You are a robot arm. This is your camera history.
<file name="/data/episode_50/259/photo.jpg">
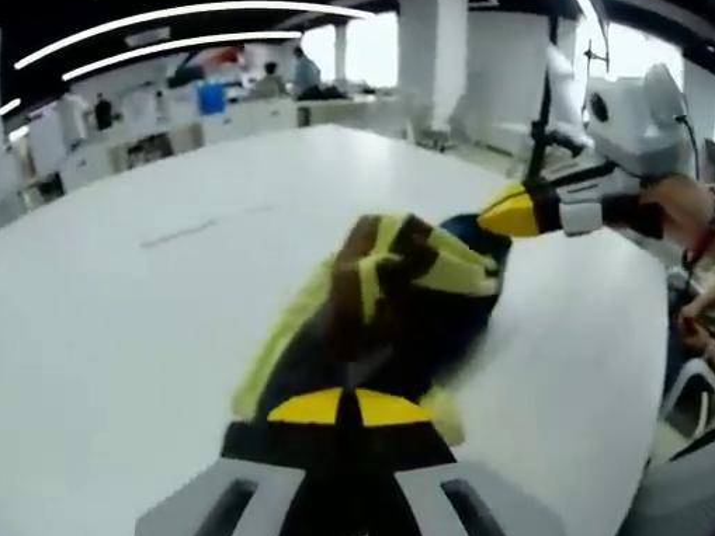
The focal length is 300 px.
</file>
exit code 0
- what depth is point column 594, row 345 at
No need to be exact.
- 22 centimeters.
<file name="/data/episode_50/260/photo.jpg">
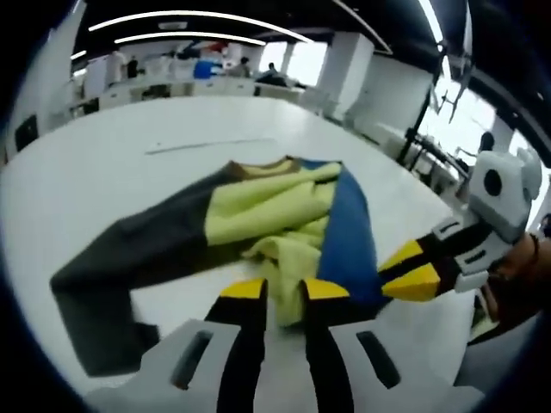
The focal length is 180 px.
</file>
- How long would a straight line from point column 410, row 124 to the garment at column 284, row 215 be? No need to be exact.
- About 446 centimeters, straight-line.
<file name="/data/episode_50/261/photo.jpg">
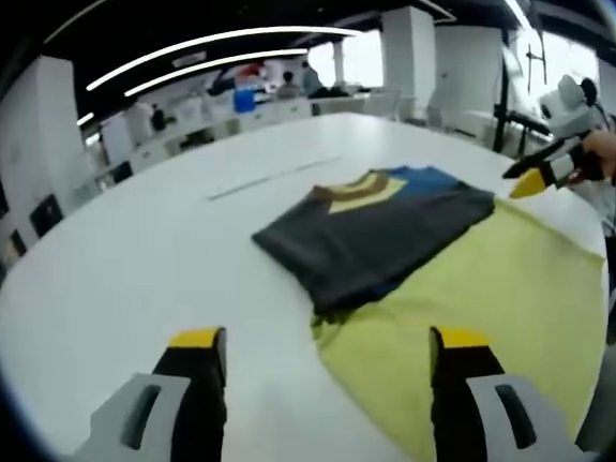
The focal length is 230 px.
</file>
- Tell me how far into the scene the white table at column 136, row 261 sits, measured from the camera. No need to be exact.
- I'd estimate 26 centimeters.
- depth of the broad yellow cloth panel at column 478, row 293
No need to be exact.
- I'd estimate 16 centimeters.
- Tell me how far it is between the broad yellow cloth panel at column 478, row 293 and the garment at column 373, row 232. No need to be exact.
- Roughly 13 centimeters.
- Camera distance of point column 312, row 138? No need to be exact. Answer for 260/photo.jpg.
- I'd say 49 centimeters.
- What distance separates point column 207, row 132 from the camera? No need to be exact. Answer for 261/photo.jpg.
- Estimated at 407 centimeters.
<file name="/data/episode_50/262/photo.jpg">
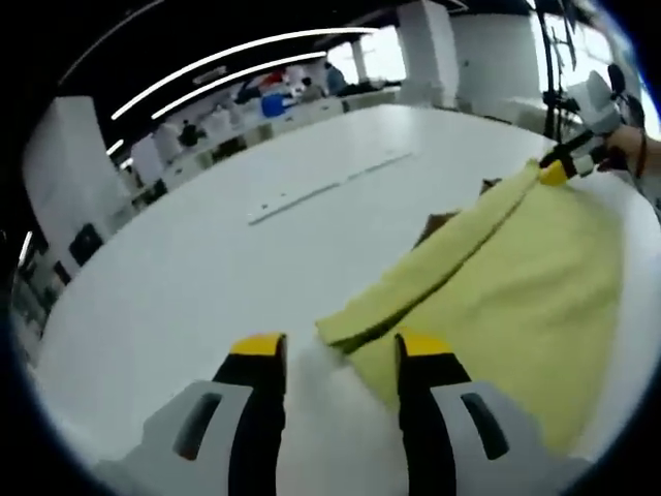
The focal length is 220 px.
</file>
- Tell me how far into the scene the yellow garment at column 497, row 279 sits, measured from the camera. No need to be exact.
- It's 12 centimeters away.
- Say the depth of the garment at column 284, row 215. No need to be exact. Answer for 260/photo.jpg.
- 17 centimeters from the camera.
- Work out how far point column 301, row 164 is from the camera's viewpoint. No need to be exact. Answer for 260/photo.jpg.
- I'd estimate 33 centimeters.
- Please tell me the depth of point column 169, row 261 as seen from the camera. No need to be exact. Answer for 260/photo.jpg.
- That's 13 centimeters.
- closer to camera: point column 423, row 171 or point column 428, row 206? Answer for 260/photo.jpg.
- Should be point column 428, row 206.
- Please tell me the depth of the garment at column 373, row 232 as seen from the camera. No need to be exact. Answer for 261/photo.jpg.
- Approximately 24 centimeters.
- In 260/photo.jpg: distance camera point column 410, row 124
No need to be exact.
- Looks like 309 centimeters.
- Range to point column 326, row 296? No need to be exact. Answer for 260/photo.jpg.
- Somewhere near 9 centimeters.
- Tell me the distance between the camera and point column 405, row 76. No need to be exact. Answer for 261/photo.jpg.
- I'd say 340 centimeters.
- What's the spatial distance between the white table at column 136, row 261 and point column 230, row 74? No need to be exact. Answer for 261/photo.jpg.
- Roughly 638 centimeters.
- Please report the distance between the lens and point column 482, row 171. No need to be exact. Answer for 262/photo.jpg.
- Depth: 25 centimeters.
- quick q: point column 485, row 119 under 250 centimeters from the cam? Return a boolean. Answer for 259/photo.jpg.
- False
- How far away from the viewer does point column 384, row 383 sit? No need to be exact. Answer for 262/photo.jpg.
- I'd estimate 10 centimeters.
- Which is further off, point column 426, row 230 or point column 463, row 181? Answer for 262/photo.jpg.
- Looks like point column 463, row 181.
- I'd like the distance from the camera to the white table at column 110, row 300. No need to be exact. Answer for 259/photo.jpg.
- It's roughly 25 centimeters from the lens.
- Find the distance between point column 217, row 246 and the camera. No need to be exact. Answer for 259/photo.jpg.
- Somewhere near 35 centimeters.
